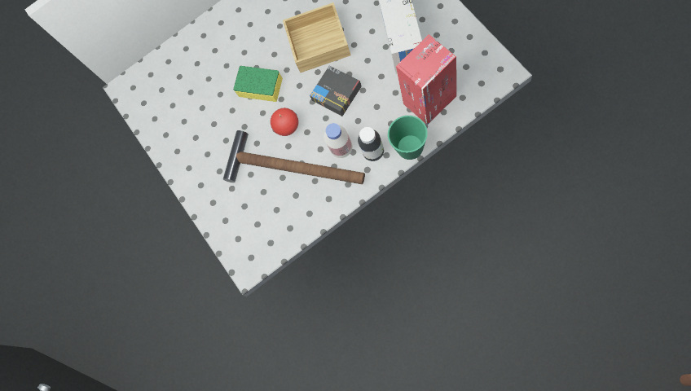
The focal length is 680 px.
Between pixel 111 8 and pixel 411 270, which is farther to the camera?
pixel 411 270

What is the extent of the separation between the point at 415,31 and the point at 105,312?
4.254 feet

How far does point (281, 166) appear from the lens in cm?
142.0

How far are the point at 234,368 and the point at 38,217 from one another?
82.4cm

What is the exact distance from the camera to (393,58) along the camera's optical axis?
1393mm

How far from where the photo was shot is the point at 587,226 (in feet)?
6.236

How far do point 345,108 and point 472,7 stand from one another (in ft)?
2.948

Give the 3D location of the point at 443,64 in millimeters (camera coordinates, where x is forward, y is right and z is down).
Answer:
(1256, 181, -241)

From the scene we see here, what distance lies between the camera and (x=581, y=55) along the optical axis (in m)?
2.042

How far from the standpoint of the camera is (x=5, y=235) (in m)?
2.187

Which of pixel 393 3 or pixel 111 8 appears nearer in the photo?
pixel 393 3

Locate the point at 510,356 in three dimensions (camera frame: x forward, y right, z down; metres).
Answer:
(1.839, 0.445, 0.434)

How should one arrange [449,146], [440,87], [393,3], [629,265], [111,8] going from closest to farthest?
1. [440,87]
2. [393,3]
3. [111,8]
4. [629,265]
5. [449,146]

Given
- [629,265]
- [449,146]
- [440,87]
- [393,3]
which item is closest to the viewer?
[440,87]

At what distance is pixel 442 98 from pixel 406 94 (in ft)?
0.249

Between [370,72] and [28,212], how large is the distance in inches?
52.57

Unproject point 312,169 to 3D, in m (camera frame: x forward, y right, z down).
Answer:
(1.405, -0.068, -0.055)

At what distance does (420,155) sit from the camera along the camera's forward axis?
1400 mm

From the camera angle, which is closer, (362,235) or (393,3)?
(393,3)

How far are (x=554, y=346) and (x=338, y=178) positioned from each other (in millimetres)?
842

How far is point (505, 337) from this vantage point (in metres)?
1.854

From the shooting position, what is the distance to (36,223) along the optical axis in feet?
7.153

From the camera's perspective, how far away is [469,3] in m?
2.149
